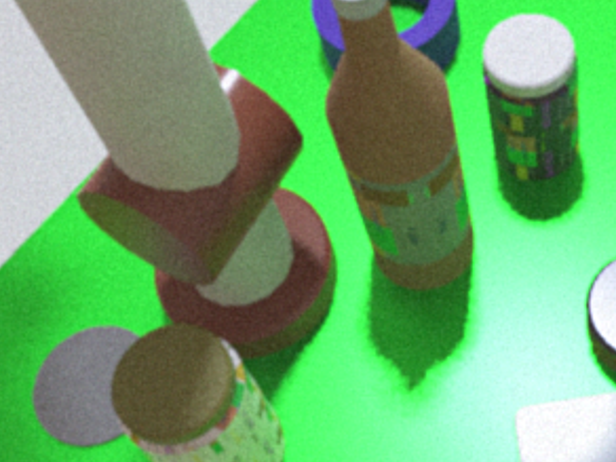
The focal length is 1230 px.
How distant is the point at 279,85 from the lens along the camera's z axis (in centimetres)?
98.7

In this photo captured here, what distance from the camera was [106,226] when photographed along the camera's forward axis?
0.782 m

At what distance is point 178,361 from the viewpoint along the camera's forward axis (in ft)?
2.423

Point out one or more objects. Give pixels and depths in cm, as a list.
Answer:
- jar [197, 414]: 72.0 cm
- coaster [81, 387]: 89.2 cm

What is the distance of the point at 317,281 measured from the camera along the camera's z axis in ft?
2.814

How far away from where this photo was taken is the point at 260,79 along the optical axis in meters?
0.994

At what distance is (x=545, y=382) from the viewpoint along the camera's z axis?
2.706 feet
